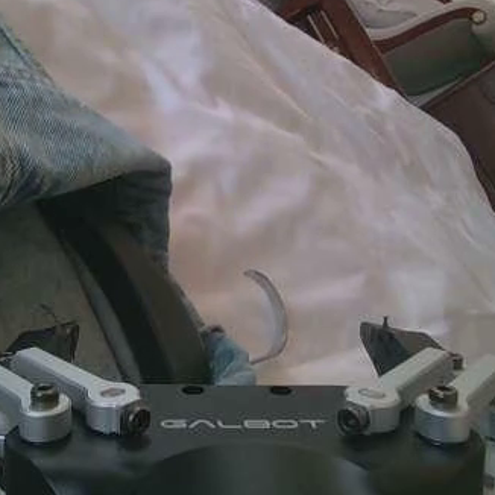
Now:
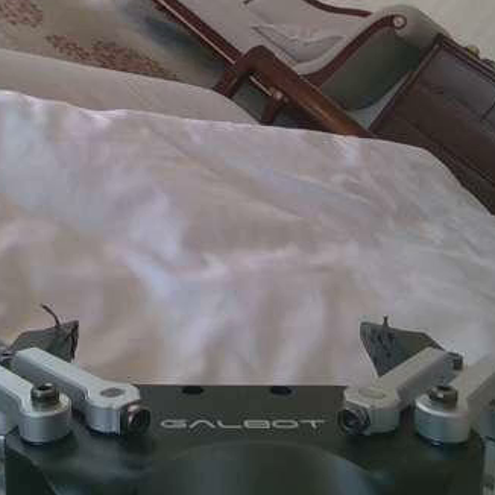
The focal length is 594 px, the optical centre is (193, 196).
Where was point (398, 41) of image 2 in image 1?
[471, 37]
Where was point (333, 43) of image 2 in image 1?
[406, 18]
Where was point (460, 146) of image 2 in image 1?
[491, 160]
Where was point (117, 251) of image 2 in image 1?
[139, 57]
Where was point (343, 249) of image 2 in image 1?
[345, 163]
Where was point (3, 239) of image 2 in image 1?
out of view
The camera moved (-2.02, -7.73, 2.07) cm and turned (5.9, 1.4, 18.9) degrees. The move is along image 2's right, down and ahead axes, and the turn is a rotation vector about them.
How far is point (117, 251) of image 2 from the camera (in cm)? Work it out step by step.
Match in image 1: (139, 57)
Lens distortion: small
Without the rotation = (139, 57) rotated by (-5.9, -1.4, -18.9) degrees = (94, 146)
Shift in y = 146 - 251 = -105 px
Pixels from centre = 146 - 196 = -50 px
Depth = (focal length · move down - pixels from centre · move ahead) / shift = (594 · (-7.73) - (-50) · 2.07) / (-105) = (-4591.62 - (-103.5)) / (-105) = -4488.12 / (-105) = 42.7 cm
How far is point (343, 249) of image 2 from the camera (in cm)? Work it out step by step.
Match in image 1: (345, 163)
Lens distortion: small
Without the rotation = (345, 163) rotated by (-5.9, -1.4, -18.9) degrees = (321, 178)
Shift in y = 178 - 249 = -71 px
Pixels from centre = 178 - 196 = -18 px
Depth = (focal length · move down - pixels from centre · move ahead) / shift = (594 · (-7.73) - (-18) · 2.07) / (-71) = (-4591.62 - (-37.26)) / (-71) = -4554.36 / (-71) = 64.1 cm
